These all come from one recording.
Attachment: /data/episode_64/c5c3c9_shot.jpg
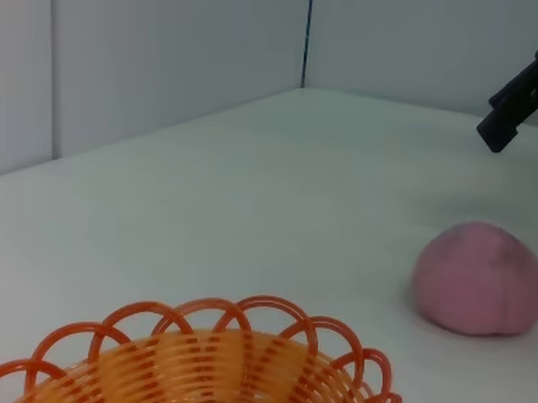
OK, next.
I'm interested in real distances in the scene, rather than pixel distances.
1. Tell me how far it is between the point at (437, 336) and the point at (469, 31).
It's about 487 mm.
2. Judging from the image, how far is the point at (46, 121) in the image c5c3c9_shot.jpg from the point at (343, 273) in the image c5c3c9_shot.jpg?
I'd say 263 mm.
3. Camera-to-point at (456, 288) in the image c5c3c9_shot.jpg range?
It's 412 mm away.
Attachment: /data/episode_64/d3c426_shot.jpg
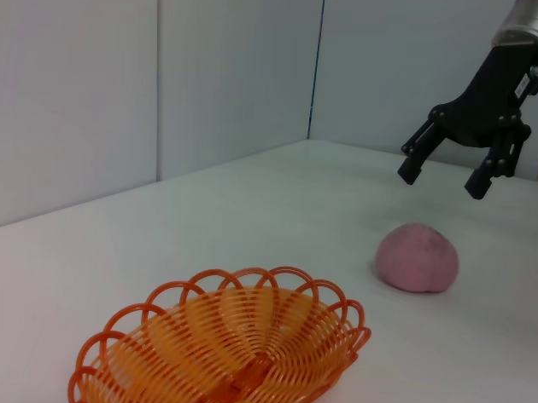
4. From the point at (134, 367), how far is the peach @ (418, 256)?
Looks like 231 mm.
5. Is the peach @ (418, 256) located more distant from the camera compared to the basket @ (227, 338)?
yep
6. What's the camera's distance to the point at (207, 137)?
Around 690 mm.
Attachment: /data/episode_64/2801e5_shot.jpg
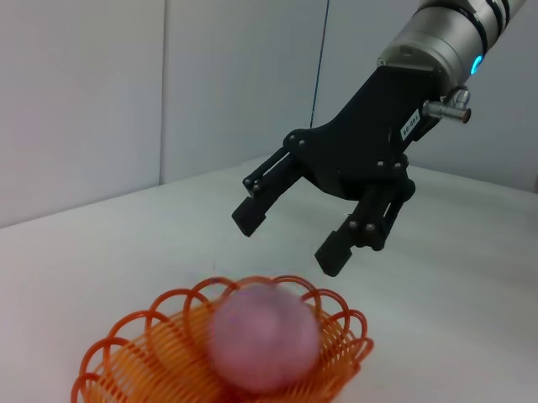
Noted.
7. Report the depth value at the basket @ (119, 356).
I'd estimate 268 mm.
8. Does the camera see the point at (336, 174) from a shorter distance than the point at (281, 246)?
yep
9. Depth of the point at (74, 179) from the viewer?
I'd estimate 529 mm.
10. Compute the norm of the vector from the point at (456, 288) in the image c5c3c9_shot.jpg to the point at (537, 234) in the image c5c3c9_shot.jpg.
Roughly 168 mm in a straight line.
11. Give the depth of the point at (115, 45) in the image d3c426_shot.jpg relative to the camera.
Around 529 mm.
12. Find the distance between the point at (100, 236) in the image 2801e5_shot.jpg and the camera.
Roughly 479 mm from the viewpoint.
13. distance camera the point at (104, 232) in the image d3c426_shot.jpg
Estimated at 485 mm.
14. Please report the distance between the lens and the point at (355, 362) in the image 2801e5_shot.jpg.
The camera is 280 mm from the point at (355, 362) in the image 2801e5_shot.jpg.
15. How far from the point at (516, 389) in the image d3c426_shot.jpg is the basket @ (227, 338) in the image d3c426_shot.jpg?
174 mm
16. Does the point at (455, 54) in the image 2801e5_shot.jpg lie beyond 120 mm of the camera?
yep
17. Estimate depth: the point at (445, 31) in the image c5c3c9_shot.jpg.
Roughly 843 mm from the viewpoint.
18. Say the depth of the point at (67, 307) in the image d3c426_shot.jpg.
Looks like 361 mm.
